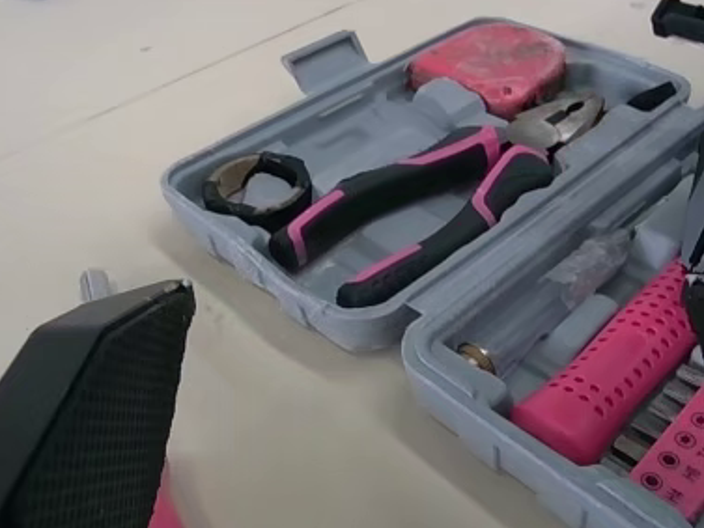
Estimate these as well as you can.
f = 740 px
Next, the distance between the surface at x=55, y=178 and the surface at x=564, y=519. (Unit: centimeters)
Going straight from the surface at x=55, y=178 to the surface at x=564, y=519 covers 26.1 cm.
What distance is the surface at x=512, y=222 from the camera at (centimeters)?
Along the camera's viewing axis, the surface at x=512, y=222 is 24.1 cm out.
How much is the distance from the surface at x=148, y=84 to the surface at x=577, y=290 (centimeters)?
The direct distance between the surface at x=148, y=84 and the surface at x=577, y=290 works out to 27.4 cm.
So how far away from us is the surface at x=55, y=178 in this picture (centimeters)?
Seen from the camera, the surface at x=55, y=178 lies at a depth of 33.1 cm.
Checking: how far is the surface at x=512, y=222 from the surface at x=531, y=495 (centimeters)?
A string stretched from the surface at x=512, y=222 to the surface at x=531, y=495 would measure 9.3 cm.
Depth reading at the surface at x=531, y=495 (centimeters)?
From the lens, the surface at x=531, y=495 is about 18.4 cm away.
